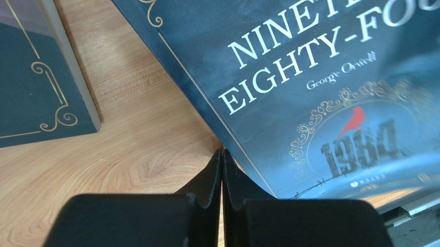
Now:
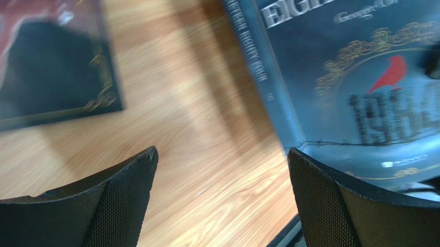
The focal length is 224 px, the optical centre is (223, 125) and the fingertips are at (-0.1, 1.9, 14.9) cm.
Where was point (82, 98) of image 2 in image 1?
[27, 121]
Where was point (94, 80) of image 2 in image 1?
[41, 91]
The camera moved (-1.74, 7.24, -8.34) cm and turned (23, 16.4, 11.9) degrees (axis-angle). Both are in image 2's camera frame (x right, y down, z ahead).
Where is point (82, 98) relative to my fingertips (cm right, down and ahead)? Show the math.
Match in image 1: (27, 121)
Lens distortion: small
With the camera's turn undone = (27, 121) rotated by (-23, -16.4, -11.9) degrees = (-163, 315)
Parallax in x = -163 - 82 = -245 px
Pixels from centre = -163 - 223 = -386 px
Depth = (focal length * move right - pixels from centre * move ahead) / parallax = (224 * (-1.74) - (-386) * (-8.34)) / (-245) = (-389.76 - 3219.24) / (-245) = -3609 / (-245) = 14.7 cm
Right of the camera = (x - centre x) * depth / focal length = (82 - 223) * 14.7 / 224 = -9.3 cm
Down from the camera = (y - centre y) * depth / focal length = (98 - 125) * 14.7 / 224 = -1.8 cm
From the fingertips = (right, down, depth) - fingertips = (-9.3, -1.8, 14.7) - (-0.1, 1.9, 14.9) = (-9.2, -3.7, -0.2) cm
Would the fingertips close on that exact spot? no
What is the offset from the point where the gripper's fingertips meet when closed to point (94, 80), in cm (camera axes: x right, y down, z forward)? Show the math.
Match in image 1: (41, 91)
Lens distortion: small
With the camera's turn undone = (41, 91) rotated by (-23, -16.4, -11.9) degrees = (-117, 253)
Parallax in x = -117 - 94 = -211 px
Pixels from centre = -117 - 223 = -340 px
Depth = (focal length * move right - pixels from centre * move ahead) / parallax = (224 * (-1.74) - (-340) * (-8.34)) / (-211) = (-389.76 - 2835.6) / (-211) = -3225.36 / (-211) = 15.3 cm
Right of the camera = (x - centre x) * depth / focal length = (94 - 223) * 15.3 / 224 = -8.8 cm
Down from the camera = (y - centre y) * depth / focal length = (80 - 125) * 15.3 / 224 = -3.1 cm
From the fingertips = (right, down, depth) - fingertips = (-8.8, -3.1, 15.3) - (-0.1, 1.9, 14.9) = (-8.7, -5.0, 0.4) cm
Would the fingertips close on that exact spot? no
